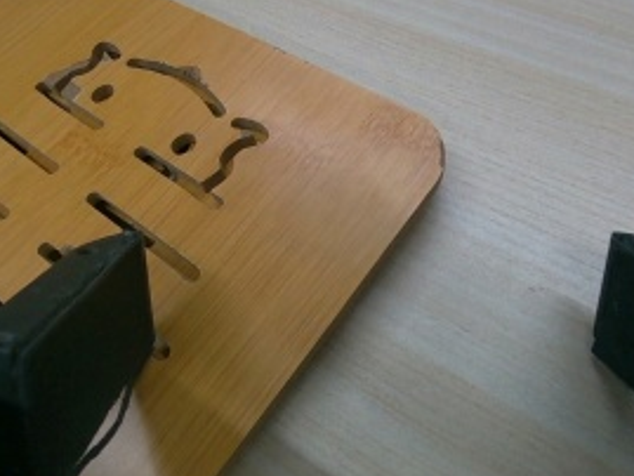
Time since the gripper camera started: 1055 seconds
For this image, is the board at (x=220, y=208) less than 15 cm away from the camera? Answer in JSON.
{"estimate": true}
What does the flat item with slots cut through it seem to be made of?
Wood, possibly bamboo
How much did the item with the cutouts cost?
I can't tell its price from this photo.
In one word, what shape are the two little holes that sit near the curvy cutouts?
Round
If I'm looking through this camera, how far away is the spot at pixel (x=522, y=420) (centimeters)? Answer in JSON.
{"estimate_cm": 9.8}
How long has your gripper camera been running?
1055 seconds
